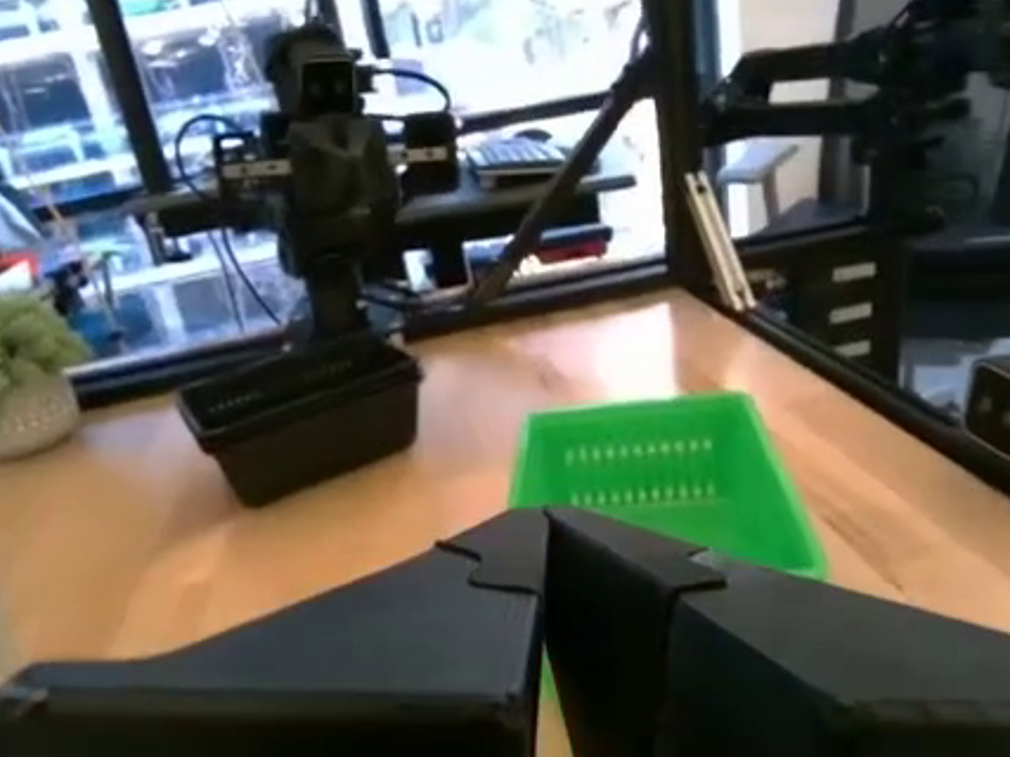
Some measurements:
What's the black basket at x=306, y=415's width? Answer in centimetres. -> Around 15.0 cm
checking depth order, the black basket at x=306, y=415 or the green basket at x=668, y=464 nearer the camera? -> The green basket
